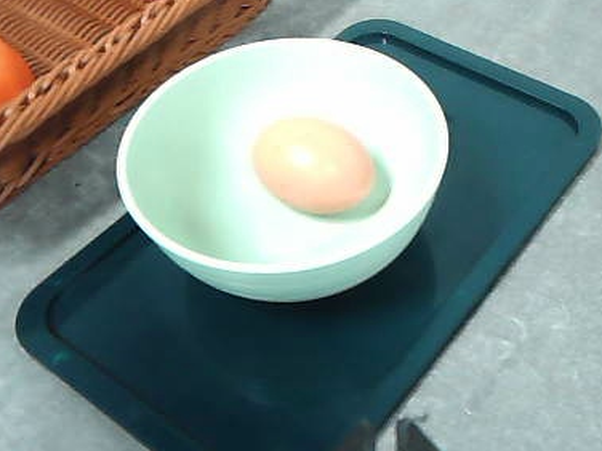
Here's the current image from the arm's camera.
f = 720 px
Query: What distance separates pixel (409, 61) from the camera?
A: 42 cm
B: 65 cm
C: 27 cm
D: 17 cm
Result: A
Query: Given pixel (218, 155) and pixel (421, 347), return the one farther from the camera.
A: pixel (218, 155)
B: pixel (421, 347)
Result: A
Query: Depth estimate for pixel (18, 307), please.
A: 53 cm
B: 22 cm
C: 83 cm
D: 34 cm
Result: D
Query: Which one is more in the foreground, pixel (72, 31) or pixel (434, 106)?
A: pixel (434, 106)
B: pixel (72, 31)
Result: A
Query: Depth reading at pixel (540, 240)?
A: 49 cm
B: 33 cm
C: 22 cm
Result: B
